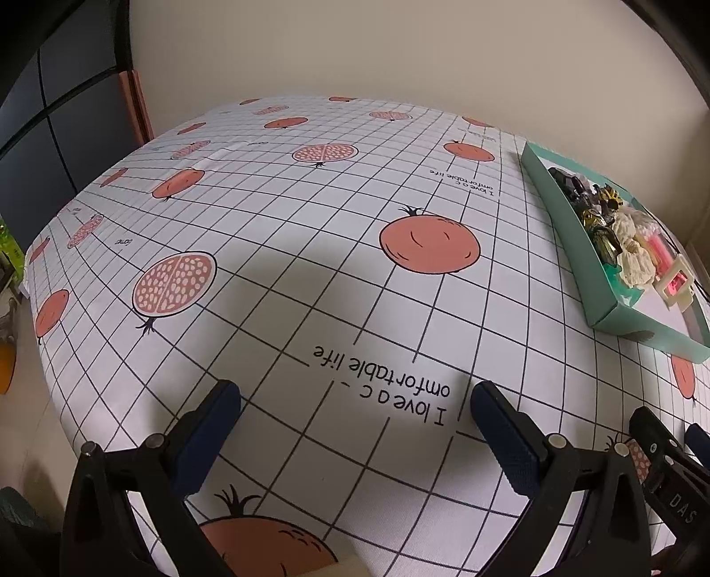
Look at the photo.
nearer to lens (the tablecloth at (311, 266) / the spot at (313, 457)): the spot at (313, 457)
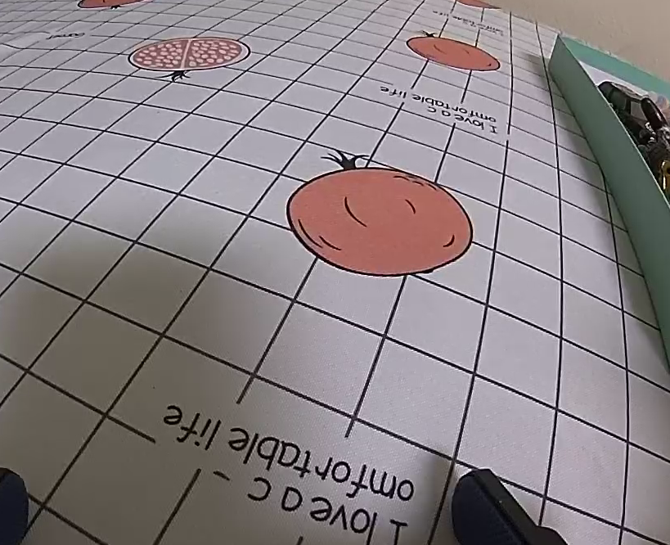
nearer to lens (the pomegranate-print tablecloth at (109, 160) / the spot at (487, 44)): the pomegranate-print tablecloth at (109, 160)
